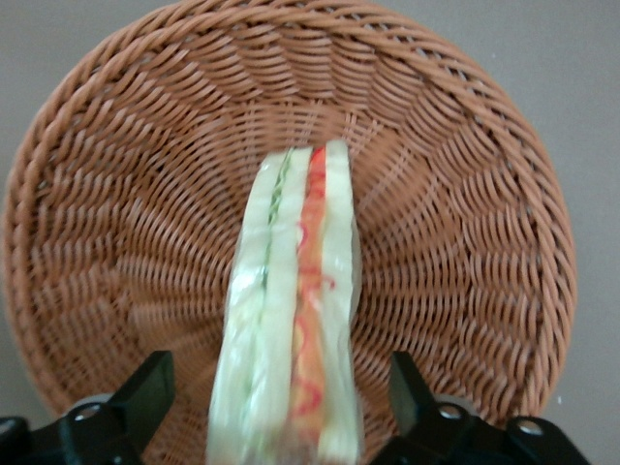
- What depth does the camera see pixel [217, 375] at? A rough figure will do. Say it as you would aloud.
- Thirteen centimetres.
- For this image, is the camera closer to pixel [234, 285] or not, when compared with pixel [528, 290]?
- Yep.
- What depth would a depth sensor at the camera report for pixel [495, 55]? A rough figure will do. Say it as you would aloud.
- Twenty centimetres.
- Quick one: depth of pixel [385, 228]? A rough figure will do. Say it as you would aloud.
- Twenty-one centimetres.
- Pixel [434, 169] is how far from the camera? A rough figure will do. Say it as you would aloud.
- Twenty centimetres.
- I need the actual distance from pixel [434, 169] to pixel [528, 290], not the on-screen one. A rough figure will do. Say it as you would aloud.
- Eight centimetres.
